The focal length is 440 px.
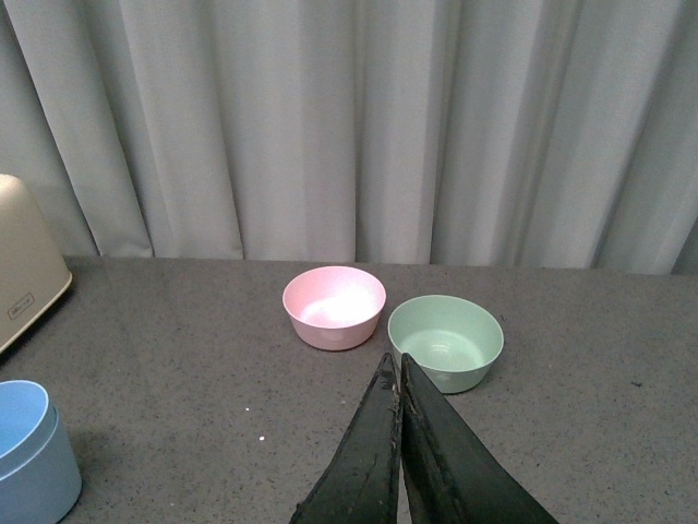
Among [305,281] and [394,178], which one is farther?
[394,178]

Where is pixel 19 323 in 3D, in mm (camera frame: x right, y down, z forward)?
(-387, 66, 503)

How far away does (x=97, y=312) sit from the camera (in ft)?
1.836

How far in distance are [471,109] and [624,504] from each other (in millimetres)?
457

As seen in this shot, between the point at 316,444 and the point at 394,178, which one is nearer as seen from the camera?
the point at 316,444

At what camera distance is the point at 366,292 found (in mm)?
546

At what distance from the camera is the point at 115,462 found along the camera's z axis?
37.8 centimetres

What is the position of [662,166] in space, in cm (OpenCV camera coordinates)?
(42.6, -13.7, 58.6)

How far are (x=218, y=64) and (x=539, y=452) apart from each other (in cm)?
54.8

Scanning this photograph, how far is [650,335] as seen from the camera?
1.697 ft

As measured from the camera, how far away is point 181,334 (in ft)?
1.713

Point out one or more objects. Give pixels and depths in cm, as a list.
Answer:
- curtain [328,121]: 53.9 cm

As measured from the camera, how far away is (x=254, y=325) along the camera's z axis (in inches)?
21.05

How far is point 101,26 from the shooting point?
510mm

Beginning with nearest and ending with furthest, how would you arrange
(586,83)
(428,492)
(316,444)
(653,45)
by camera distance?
(428,492) < (316,444) < (653,45) < (586,83)

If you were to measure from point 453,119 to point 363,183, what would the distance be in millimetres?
148

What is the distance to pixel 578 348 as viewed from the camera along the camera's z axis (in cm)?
49.6

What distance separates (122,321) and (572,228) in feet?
2.070
